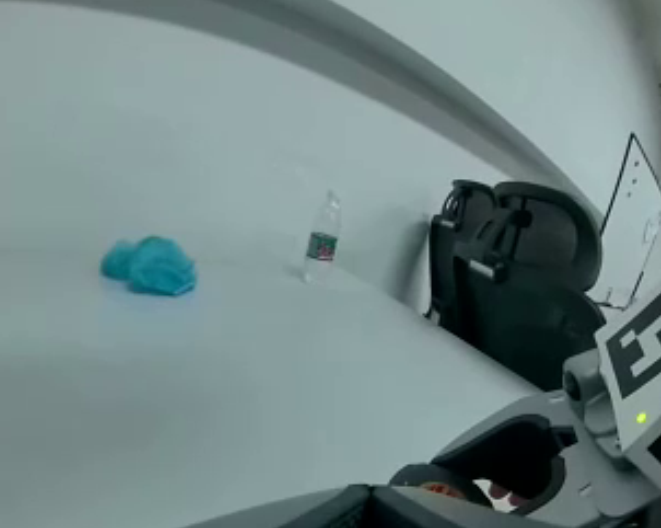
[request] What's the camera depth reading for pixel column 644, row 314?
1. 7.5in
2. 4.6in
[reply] 2
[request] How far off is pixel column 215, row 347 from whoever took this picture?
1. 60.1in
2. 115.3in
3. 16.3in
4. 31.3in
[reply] 3
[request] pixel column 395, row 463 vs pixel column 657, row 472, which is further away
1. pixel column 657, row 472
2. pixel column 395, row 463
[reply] 2
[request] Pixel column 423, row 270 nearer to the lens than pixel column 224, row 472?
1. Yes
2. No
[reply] 2
